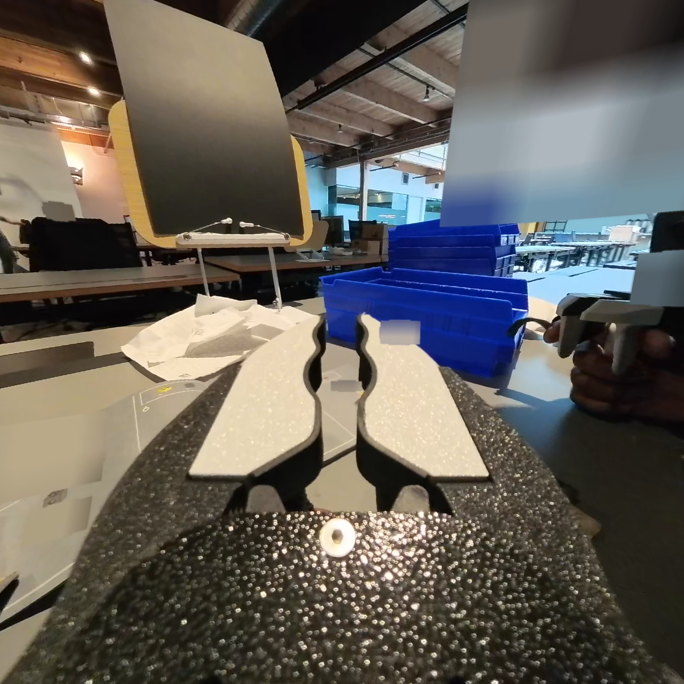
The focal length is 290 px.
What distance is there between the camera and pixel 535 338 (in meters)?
0.513

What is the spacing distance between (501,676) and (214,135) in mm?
711

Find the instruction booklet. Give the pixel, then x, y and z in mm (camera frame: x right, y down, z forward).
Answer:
(155, 407), at (-146, 51, 224)

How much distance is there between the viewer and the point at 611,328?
0.267m

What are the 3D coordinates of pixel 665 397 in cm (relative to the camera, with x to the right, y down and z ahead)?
(29.2, 5.0, 25.9)

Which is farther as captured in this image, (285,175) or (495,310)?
(285,175)

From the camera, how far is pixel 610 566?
0.161 metres

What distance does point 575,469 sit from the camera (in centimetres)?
22.8

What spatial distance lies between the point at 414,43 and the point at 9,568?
4.793 meters

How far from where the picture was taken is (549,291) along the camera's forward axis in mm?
1053

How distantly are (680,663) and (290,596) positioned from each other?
0.202 m

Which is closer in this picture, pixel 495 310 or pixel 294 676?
pixel 294 676

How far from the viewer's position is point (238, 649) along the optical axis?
3.8cm

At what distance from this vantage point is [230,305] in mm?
439

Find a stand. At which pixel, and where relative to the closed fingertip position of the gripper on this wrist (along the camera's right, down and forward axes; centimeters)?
(207, 129), offset (-24.9, -38.3, 39.0)

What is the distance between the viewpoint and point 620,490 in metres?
0.209

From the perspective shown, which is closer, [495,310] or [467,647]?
[467,647]

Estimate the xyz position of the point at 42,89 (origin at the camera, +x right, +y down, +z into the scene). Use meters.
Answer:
(-4.831, -4.073, 4.625)

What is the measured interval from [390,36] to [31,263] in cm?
478.0
